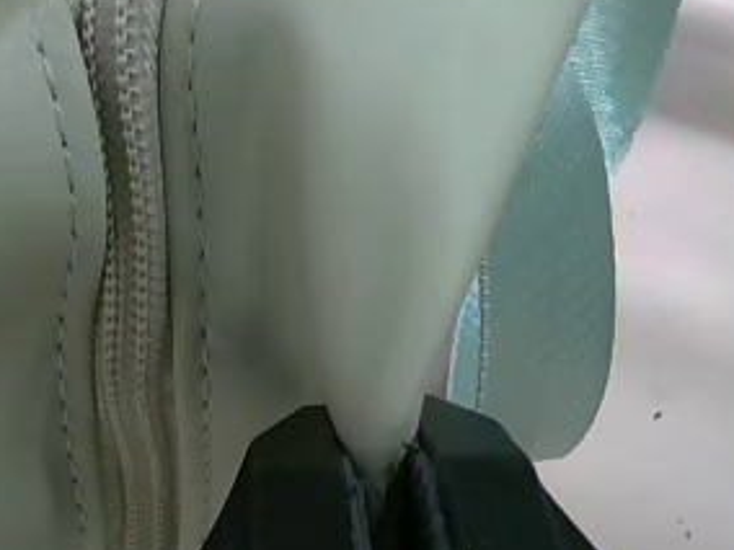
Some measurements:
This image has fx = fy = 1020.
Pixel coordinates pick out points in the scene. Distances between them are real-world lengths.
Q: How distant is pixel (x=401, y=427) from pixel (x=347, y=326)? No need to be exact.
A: 1 cm.
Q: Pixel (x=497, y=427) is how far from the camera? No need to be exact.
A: 8 cm.
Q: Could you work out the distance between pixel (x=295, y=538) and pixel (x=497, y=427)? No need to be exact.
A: 2 cm.
